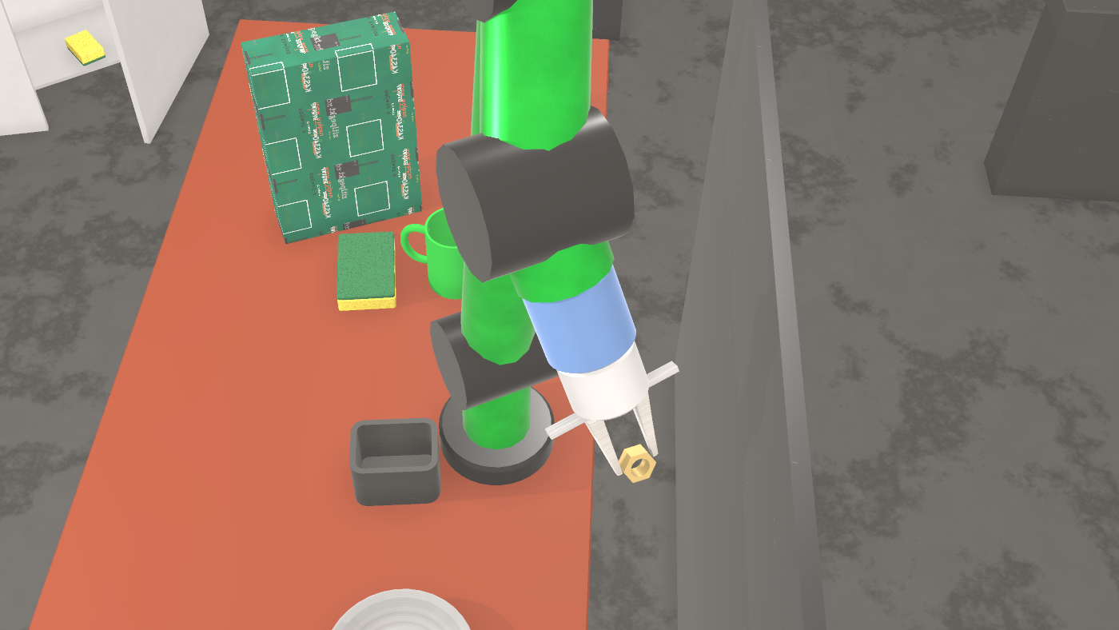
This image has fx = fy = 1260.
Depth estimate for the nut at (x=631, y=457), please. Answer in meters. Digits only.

1.02

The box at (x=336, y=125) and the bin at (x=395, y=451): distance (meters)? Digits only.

0.41

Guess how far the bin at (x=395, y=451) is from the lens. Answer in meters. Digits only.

1.44

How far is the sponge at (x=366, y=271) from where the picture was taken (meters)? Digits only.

1.60

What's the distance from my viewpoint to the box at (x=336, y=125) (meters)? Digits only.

1.54

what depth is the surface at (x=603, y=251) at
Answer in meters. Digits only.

0.91

